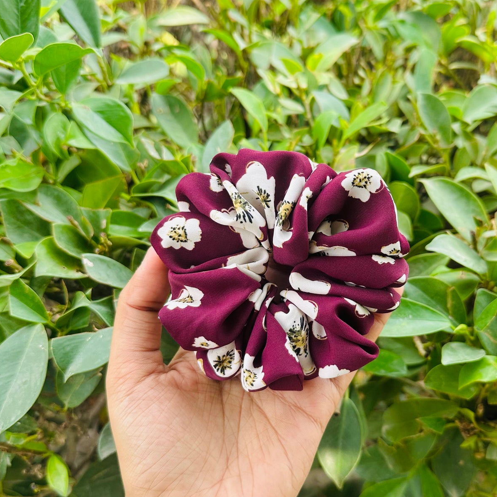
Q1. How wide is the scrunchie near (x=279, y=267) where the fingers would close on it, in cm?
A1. Around 10.6cm across.

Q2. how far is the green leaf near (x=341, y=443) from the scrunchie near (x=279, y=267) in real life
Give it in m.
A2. Approximately 0.095m.

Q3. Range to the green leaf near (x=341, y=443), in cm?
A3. 31.0cm or so.

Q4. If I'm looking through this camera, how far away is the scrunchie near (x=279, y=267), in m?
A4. It's about 0.286m away.

